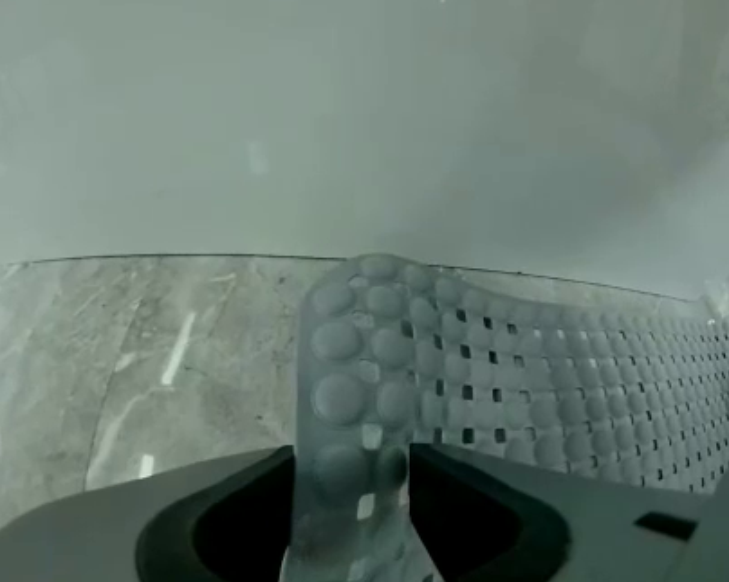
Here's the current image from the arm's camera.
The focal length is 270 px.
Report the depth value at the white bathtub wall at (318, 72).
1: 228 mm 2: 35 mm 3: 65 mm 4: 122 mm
4: 122 mm
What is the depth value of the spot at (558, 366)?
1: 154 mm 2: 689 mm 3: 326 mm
1: 154 mm
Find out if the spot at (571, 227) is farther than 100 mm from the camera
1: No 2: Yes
2: Yes
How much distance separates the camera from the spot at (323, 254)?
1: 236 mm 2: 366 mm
1: 236 mm
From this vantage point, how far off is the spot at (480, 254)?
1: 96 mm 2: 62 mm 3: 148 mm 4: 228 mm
4: 228 mm
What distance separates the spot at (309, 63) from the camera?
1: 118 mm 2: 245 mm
1: 118 mm
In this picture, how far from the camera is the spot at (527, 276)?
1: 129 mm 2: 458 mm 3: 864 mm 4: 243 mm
4: 243 mm
